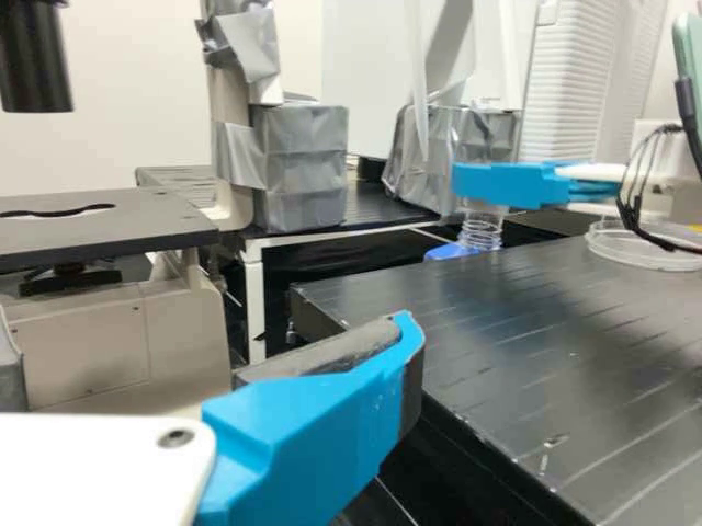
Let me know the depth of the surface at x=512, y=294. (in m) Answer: 0.33 m
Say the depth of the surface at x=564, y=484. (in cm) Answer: 16 cm
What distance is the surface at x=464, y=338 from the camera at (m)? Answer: 0.26 m
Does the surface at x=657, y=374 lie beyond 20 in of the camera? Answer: nope
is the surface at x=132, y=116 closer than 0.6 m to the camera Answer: nope
